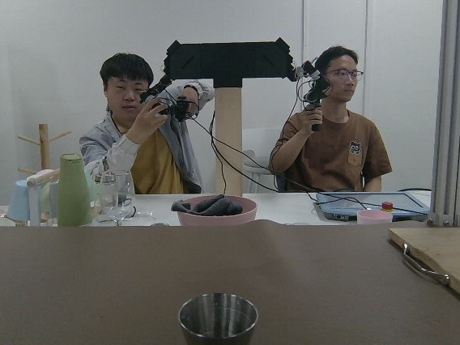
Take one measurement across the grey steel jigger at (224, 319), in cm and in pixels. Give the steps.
True size ≈ 7.3 cm
Opposite edges: (179, 319), (257, 319)
Apparent size = 257 - 179 = 78 px
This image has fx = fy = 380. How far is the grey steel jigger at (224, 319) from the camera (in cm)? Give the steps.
Depth = focal length * true size / apparent size = 380 * 7.3 / 78 = 35.6 cm
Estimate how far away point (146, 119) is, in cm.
124.4
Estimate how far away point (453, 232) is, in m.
0.622
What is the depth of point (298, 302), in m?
0.448
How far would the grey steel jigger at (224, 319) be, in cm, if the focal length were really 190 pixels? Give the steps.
Depth = focal length * true size / apparent size = 190 * 7.3 / 78 = 17.8 cm
